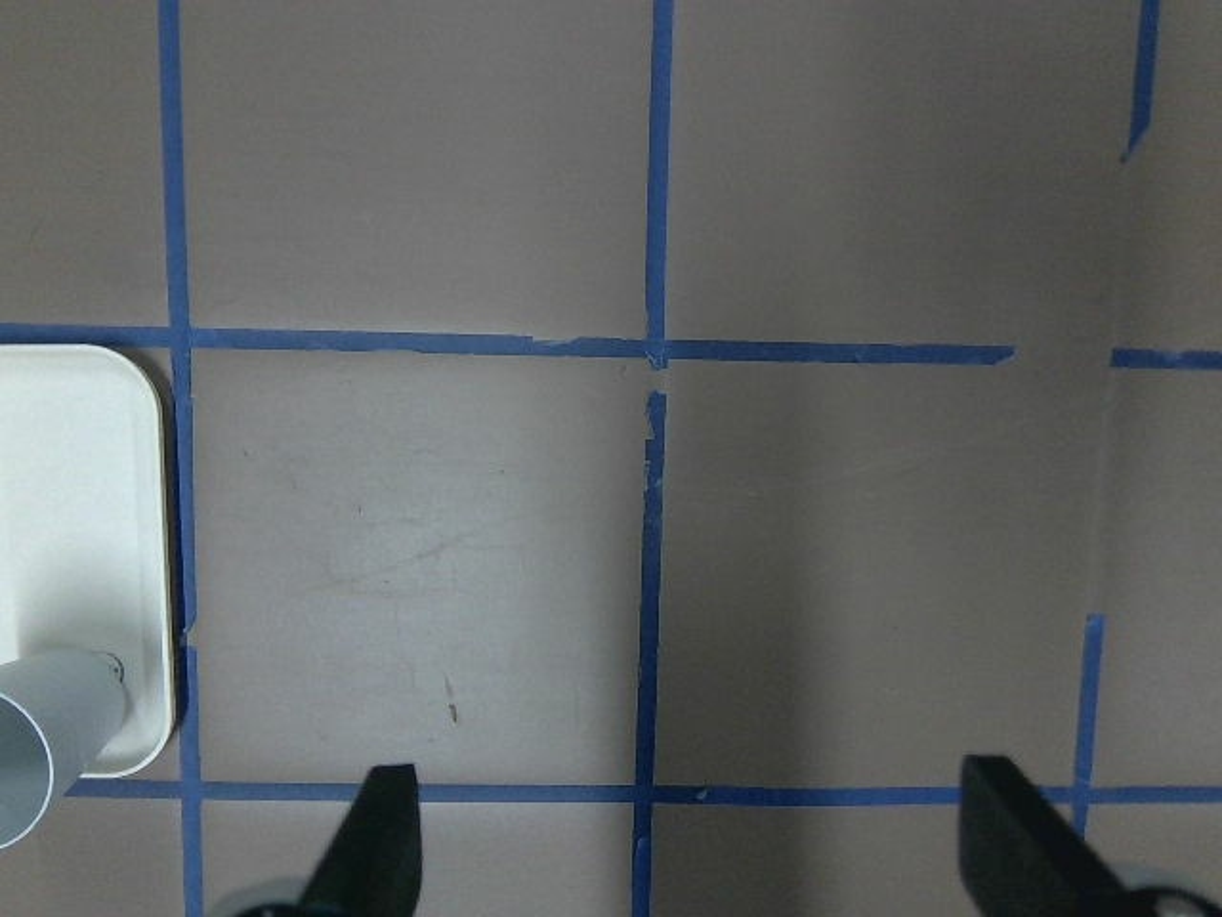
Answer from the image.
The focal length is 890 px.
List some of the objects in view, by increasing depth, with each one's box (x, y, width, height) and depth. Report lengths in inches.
1. white cup: [0, 650, 126, 198]; 15.7 in
2. white plastic tray: [0, 346, 174, 432]; 17.7 in

